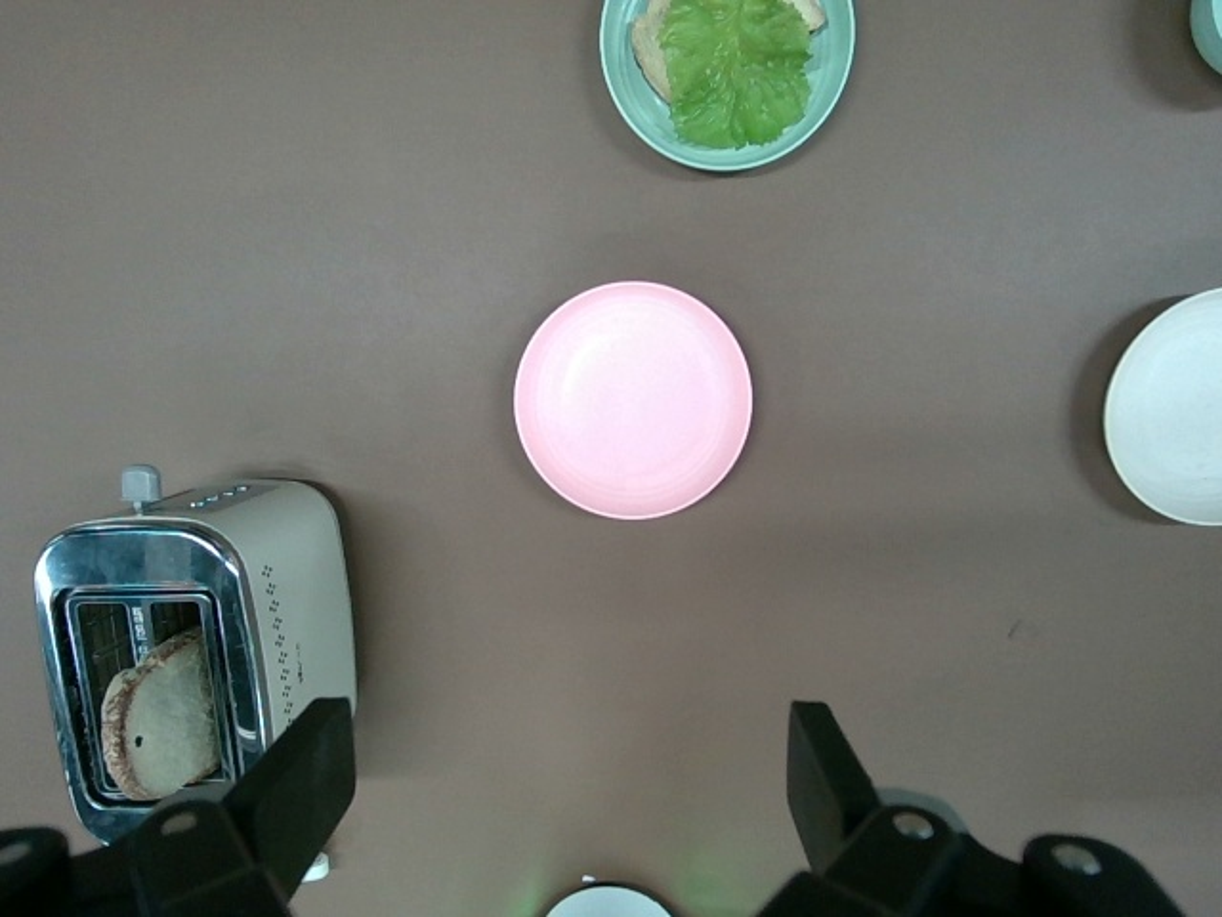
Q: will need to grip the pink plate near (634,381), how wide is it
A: About 19.9 cm.
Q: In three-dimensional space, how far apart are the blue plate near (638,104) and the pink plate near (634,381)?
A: roughly 22.3 cm
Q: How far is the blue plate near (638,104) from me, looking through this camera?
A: The camera is 59.6 cm from the blue plate near (638,104).
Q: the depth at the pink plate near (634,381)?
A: Depth: 63.5 cm.
